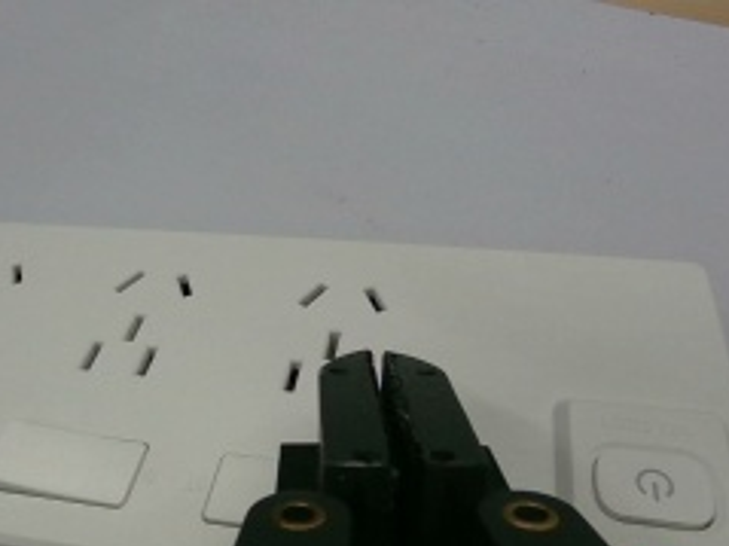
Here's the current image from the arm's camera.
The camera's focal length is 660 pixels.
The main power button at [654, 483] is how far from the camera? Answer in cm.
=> 10.6 cm
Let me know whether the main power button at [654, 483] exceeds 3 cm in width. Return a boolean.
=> false
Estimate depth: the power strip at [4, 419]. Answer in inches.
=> 5.1 in
